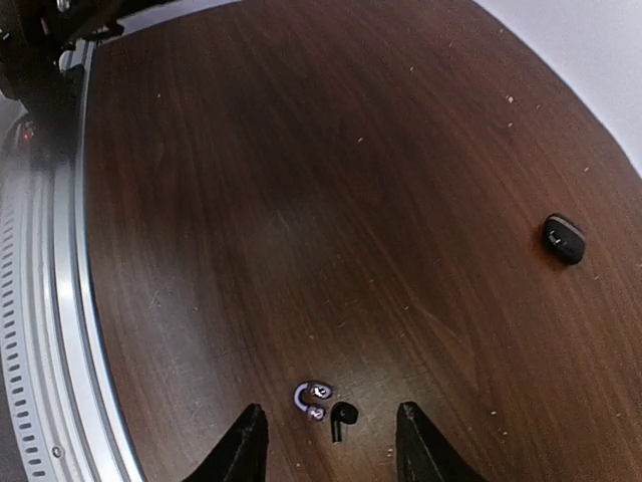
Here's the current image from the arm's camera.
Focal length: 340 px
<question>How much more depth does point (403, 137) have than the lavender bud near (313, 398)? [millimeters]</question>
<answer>108 millimetres</answer>
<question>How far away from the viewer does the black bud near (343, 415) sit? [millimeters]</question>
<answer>226 millimetres</answer>
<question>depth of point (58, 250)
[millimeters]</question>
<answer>263 millimetres</answer>
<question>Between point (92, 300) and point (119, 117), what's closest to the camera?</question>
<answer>point (92, 300)</answer>
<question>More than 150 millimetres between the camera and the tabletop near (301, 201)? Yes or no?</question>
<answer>yes</answer>
